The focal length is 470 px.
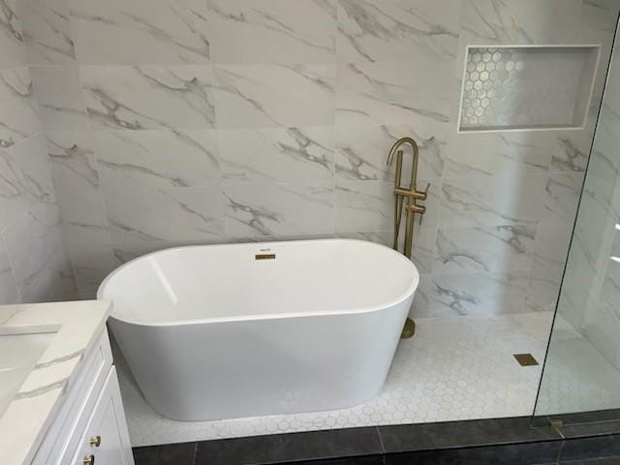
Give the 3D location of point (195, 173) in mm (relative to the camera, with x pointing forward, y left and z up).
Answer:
(2393, 582, 297)

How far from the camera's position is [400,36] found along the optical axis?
2236 millimetres

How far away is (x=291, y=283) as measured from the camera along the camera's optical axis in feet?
8.35

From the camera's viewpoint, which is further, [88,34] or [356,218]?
[356,218]

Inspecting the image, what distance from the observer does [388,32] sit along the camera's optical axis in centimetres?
223

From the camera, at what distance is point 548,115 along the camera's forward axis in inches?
98.9

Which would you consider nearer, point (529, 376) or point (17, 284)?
point (17, 284)

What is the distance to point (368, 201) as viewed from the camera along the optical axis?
253cm

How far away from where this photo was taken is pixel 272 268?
8.23ft

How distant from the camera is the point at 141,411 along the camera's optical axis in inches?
83.4

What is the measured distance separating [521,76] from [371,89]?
80 centimetres

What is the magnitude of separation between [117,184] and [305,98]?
3.39 feet

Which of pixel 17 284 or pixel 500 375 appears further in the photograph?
pixel 500 375

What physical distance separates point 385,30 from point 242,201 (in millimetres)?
1089

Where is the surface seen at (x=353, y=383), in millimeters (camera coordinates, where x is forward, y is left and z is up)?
(2047, -187, -653)

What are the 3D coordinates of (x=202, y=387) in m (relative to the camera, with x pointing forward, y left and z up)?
(1.96, 0.44, -0.64)

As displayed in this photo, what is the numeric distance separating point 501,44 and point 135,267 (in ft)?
6.80

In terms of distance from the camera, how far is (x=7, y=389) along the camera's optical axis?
3.82 ft

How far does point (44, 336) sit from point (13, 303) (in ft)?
2.54

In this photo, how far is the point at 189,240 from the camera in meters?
2.53

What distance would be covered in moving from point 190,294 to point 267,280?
0.41m
